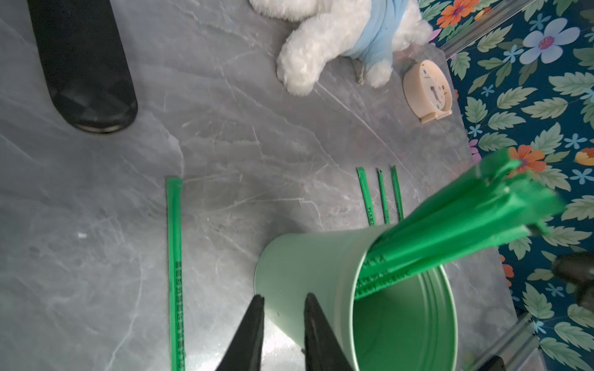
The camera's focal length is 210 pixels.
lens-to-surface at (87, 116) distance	18 cm
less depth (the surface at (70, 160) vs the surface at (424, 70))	the surface at (70, 160)
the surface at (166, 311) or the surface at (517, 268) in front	the surface at (166, 311)
